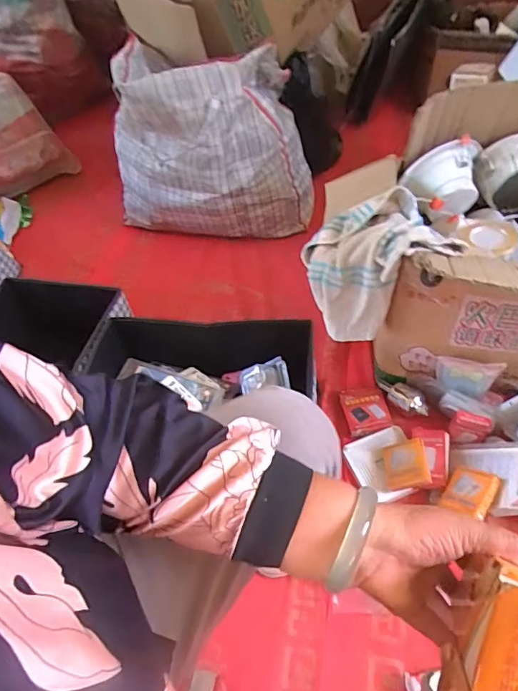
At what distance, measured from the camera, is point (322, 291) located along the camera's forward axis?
2.578ft

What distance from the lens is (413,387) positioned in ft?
3.012

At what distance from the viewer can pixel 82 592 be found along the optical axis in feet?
0.807

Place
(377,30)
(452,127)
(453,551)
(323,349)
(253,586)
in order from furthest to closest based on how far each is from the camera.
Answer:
(377,30), (323,349), (452,127), (253,586), (453,551)

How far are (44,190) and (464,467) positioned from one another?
1656mm

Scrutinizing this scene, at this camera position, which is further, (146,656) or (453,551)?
(453,551)

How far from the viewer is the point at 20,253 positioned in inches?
58.12

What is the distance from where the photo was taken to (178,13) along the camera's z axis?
3.872 feet

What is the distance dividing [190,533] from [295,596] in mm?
527

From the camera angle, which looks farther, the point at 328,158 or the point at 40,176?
the point at 40,176

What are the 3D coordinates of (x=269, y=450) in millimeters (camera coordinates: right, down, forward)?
(7, 74, 322)

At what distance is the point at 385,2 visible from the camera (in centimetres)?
155.0

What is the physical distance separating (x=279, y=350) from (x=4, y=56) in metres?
1.984

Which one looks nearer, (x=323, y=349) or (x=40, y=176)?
(x=323, y=349)

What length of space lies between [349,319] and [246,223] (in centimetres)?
63.1

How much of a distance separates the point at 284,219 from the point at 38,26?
149.1 cm

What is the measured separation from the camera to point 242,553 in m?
0.319

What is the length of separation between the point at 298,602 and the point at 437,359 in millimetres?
492

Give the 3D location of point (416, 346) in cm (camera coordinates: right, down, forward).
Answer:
(30.0, 0.2, 86.6)

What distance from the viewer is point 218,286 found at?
126.1 cm

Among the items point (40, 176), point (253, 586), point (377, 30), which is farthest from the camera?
point (40, 176)

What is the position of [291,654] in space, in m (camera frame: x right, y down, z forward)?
(0.052, 0.483, 0.700)

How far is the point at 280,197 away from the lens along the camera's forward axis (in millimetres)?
1259
